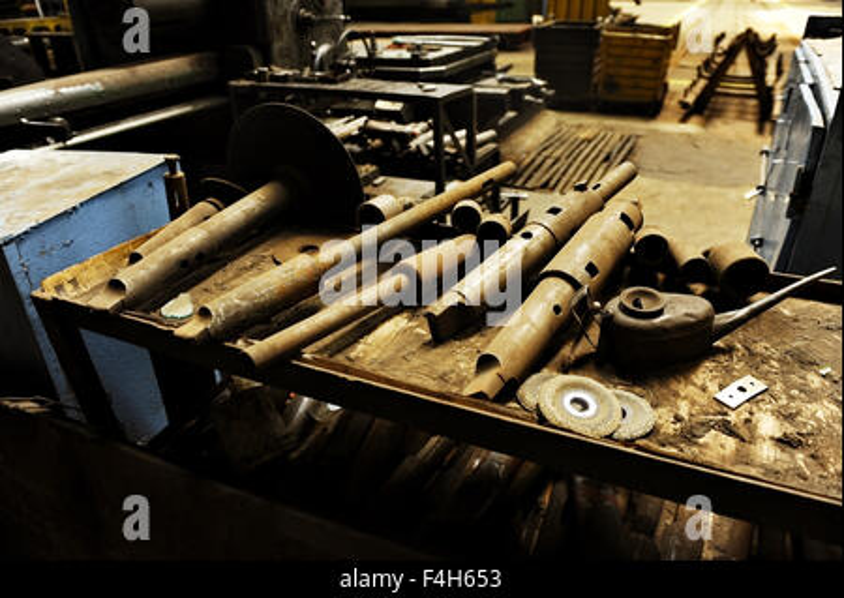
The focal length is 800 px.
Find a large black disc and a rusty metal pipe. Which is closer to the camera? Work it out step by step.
Large black disc: pixel (297, 156), depth ~ 157.7 cm
Rusty metal pipe: pixel (316, 267), depth ~ 139.3 cm
Depths: 139.3 < 157.7
Answer: rusty metal pipe
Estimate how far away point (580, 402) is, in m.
1.19
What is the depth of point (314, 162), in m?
1.57
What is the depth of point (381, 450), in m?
1.61
